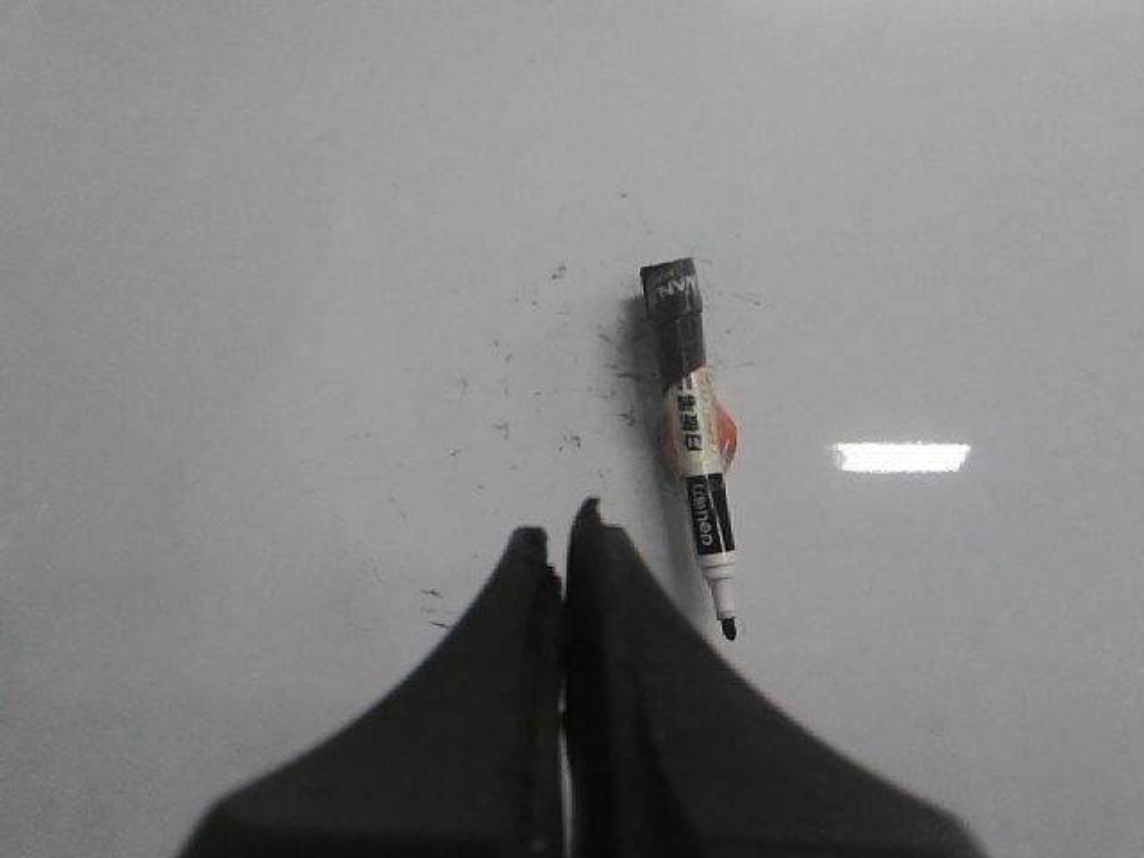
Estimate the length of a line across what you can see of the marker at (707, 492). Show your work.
True span ≈ 13.9 cm
Edges: (675, 261), (728, 638)
Apparent span = √((728 − 675)² + (638 − 261)²) = 381 px
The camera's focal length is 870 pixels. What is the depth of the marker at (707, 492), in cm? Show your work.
Distance = focal length × true span ÷ apparent span = 870 × 13.9 ÷ 381 = 31.7 cm
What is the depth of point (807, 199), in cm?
36.9
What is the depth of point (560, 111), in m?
0.382
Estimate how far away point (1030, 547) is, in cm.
33.9
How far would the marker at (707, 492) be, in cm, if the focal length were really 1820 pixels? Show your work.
Distance = focal length × true span ÷ apparent span = 1820 × 13.9 ÷ 381 = 66.4 cm
